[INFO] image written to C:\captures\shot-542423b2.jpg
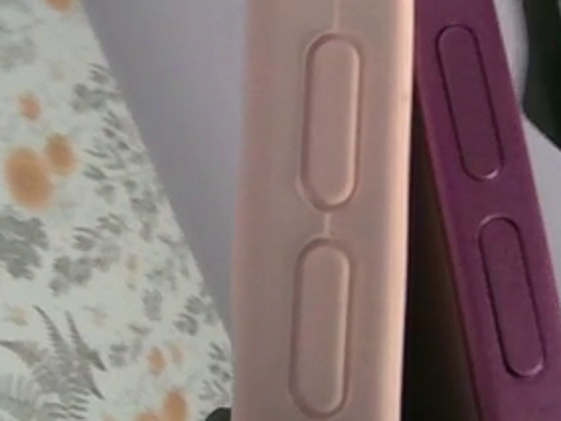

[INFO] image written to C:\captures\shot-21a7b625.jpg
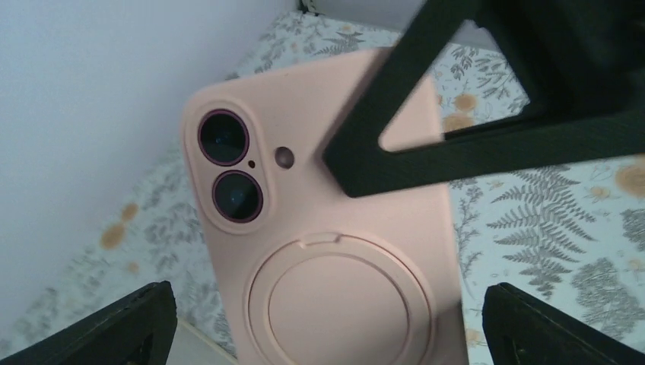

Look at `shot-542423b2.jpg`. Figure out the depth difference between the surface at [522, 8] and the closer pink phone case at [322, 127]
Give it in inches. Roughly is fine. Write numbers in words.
five inches
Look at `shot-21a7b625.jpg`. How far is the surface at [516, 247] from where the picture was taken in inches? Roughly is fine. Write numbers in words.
fourteen inches
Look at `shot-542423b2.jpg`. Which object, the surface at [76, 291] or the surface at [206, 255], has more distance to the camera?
the surface at [206, 255]
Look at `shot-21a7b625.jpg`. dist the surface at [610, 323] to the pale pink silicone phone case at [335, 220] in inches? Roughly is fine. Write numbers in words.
fourteen inches
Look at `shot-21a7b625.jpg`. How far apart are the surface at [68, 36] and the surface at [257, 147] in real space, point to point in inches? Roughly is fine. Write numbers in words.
sixteen inches
